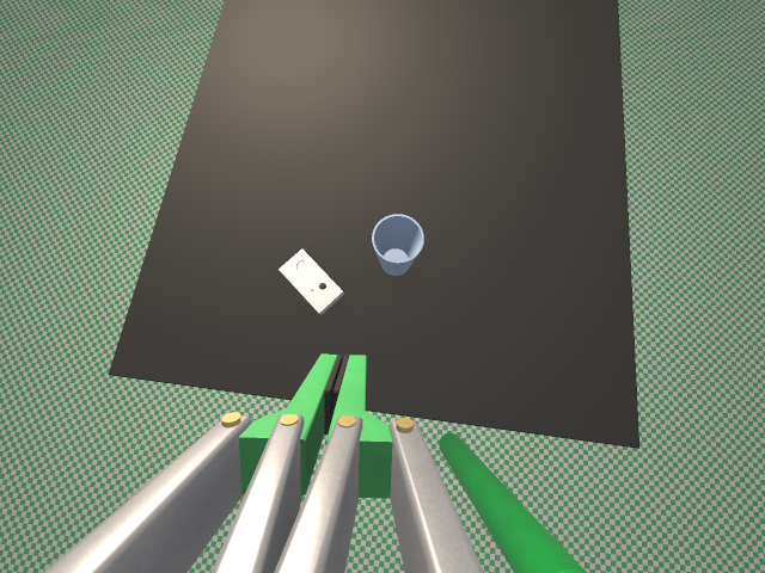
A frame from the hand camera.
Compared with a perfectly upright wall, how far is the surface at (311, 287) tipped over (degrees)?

90°.

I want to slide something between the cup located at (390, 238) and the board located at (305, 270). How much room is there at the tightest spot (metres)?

0.077 m.

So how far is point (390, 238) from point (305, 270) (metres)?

0.154 m.

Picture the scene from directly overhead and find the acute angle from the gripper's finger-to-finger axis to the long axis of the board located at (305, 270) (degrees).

44°.

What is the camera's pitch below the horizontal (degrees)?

77°.

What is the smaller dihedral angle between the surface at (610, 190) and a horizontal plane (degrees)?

0°.

